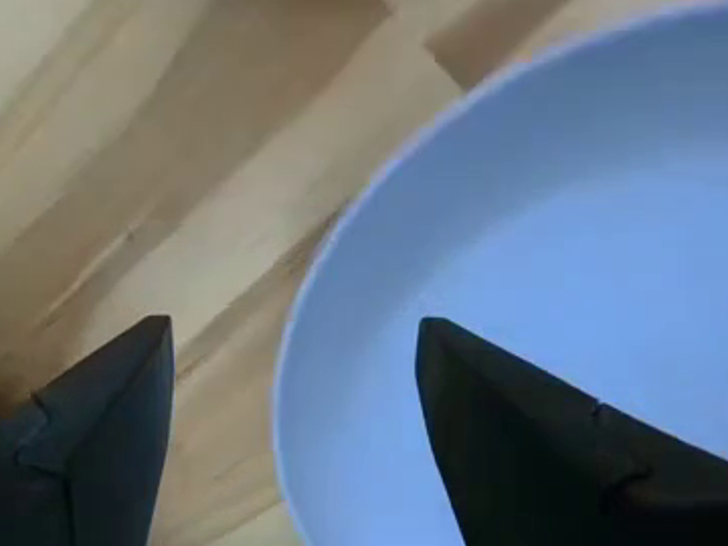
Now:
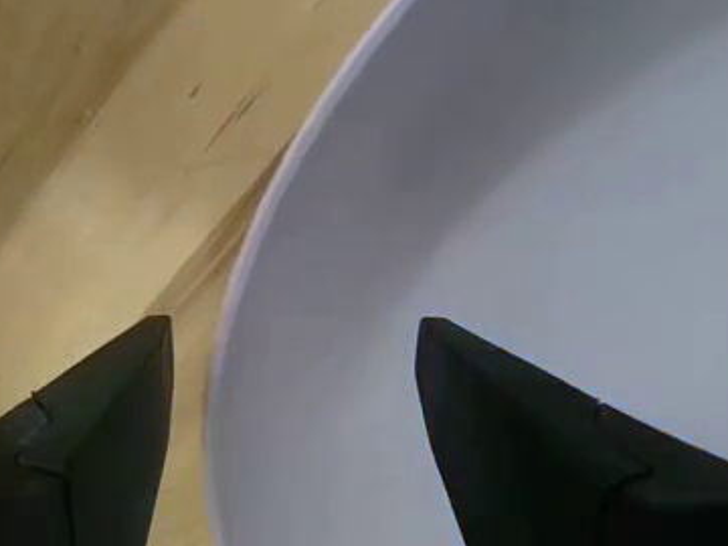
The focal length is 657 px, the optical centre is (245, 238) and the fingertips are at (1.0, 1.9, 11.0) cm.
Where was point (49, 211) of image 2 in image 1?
[195, 224]
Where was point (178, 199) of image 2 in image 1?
[272, 229]
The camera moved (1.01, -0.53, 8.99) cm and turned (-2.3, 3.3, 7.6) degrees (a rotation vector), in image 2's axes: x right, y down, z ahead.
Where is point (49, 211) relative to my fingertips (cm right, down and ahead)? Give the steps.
Same point in image 1: (195, 224)
Lens distortion: small
Without the rotation = (195, 224) rotated by (2.3, -3.3, -7.6) degrees = (154, 207)
Shift in x = 154 − 49 = 105 px
Pixels from centre = 154 − 245 = -91 px
Depth = (focal length × move right − pixels from centre × move ahead) ÷ shift = (657 × 1.01 − (-91) × 8.99) ÷ 105 = (663.57 − (-818.09)) ÷ 105 = 1481.66 ÷ 105 = 14.1 cm
Right of the camera = (x − centre x) × depth ÷ focal length = (49 − 245) × 14.1 ÷ 657 = -4.2 cm
Down from the camera = (y − centre y) × depth ÷ focal length = (211 − 238) × 14.1 ÷ 657 = -0.6 cm
From the fingertips = (right, down, depth) − fingertips = (-4.2, -0.6, 14.1) − (1.0, 1.9, 11.0) = (-5.2, -2.5, 3.1) cm
Between the fingers? no
